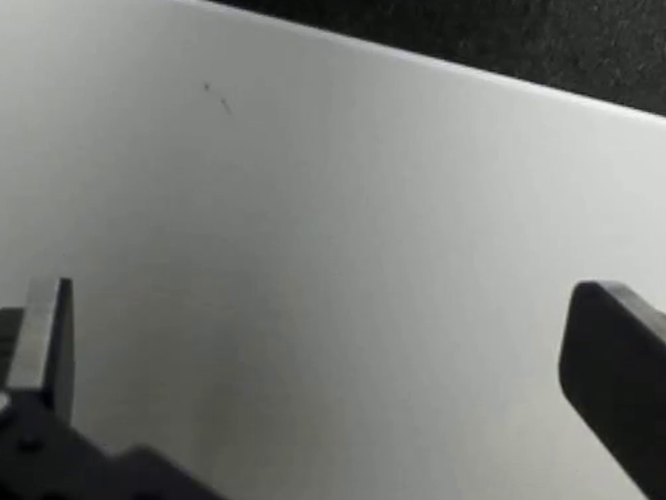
Question: What's the range from the camera to the spot at pixel (297, 271)? No need to be exact. Use a full sentence.
Answer: The picture puts the spot at pixel (297, 271) at a depth of 18 inches.

Question: Check which of the spot at pixel (414, 388) and the spot at pixel (148, 475) is farther from the camera. Use a full sentence.
Answer: Comparing the spot at pixel (148, 475) and the spot at pixel (414, 388), the more distant object is the spot at pixel (414, 388).

Question: Where along the depth axis is the spot at pixel (559, 432), counting from the camera? No need to be exact. Use a full sentence.
Answer: The estimated depth of the spot at pixel (559, 432) from the camera is 20 inches.

Question: How far is the spot at pixel (169, 310) from where the picture was taken? No need to be exact. Use a full sentence.
Answer: The picture puts the spot at pixel (169, 310) at a depth of 18 inches.

Question: distance camera the spot at pixel (505, 114)
No need to be exact. Use a full sentence.
Answer: Judging by eye, the spot at pixel (505, 114) is 18 inches from the camera.

Question: Find the distance between the spot at pixel (503, 186) and the spot at pixel (297, 271). No need to be exact. Use a full sentence.
Answer: The spot at pixel (503, 186) and the spot at pixel (297, 271) sit about 4 inches from each other.

Question: does the spot at pixel (503, 186) exceed 11 inches in distance from the camera
(Y/N)
Answer: Y

